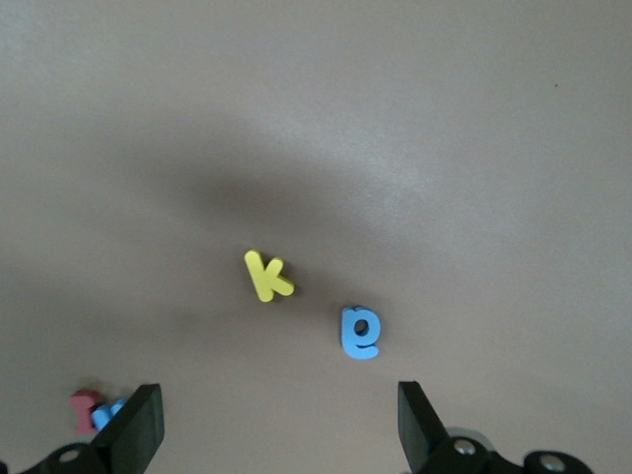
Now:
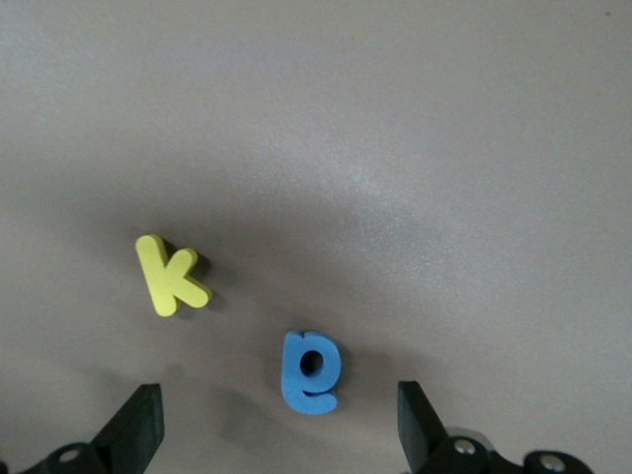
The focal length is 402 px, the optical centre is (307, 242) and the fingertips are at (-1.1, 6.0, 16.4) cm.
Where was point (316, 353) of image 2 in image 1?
[364, 321]
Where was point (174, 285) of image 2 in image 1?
[270, 282]
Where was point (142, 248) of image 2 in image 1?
[249, 259]
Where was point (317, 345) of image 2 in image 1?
[364, 315]
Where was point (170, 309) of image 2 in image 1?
[269, 297]
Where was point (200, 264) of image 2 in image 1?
[286, 267]
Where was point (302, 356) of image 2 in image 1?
[355, 323]
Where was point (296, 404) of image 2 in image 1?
[352, 353]
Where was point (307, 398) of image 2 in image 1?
[359, 349]
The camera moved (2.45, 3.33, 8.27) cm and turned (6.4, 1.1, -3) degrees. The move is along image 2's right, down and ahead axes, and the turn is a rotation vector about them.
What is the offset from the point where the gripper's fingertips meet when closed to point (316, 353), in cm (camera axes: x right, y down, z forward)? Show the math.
Same point in image 1: (364, 321)
Lens distortion: small
Corrected for the turn = (364, 321) rotated by (-6.4, -1.1, 3) degrees = (352, 371)
Shift in x = 352 - 316 = 36 px
Pixels from centre = 352 - 307 = 45 px
Depth = (focal length · move right - pixels from centre · move ahead) / shift = (402 · 2.45 - 45 · 8.27) / 36 = (984.9 - 372.15) / 36 = 612.75 / 36 = 17.0 cm
Right of the camera = (x - centre x) · depth / focal length = (316 - 307) · 17.0 / 402 = 0.4 cm
Down from the camera = (y - centre y) · depth / focal length = (353 - 242) · 17.0 / 402 = 4.7 cm
From the fingertips = (right, down, depth) - fingertips = (0.4, 4.7, 17.0) - (-1.1, 6.0, 16.4) = (1.5, -1.3, 0.6) cm
Between the fingers? maybe
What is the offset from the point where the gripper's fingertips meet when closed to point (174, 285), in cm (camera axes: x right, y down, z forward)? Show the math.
Same point in image 1: (270, 282)
Lens distortion: small
Corrected for the turn = (270, 282) rotated by (-6.4, -1.1, 3) degrees = (258, 326)
Shift in x = 258 - 174 = 84 px
Pixels from centre = 258 - 307 = -49 px
Depth = (focal length · move right - pixels from centre · move ahead) / shift = (402 · 2.45 - (-49) · 8.27) / 84 = (984.9 - (-405.23)) / 84 = 1390.13 / 84 = 16.5 cm
Right of the camera = (x - centre x) · depth / focal length = (174 - 307) · 16.5 / 402 = -5.5 cm
Down from the camera = (y - centre y) · depth / focal length = (285 - 242) · 16.5 / 402 = 1.8 cm
From the fingertips = (right, down, depth) - fingertips = (-5.5, 1.8, 16.5) - (-1.1, 6.0, 16.4) = (-4.4, -4.2, 0.1) cm
Between the fingers? no
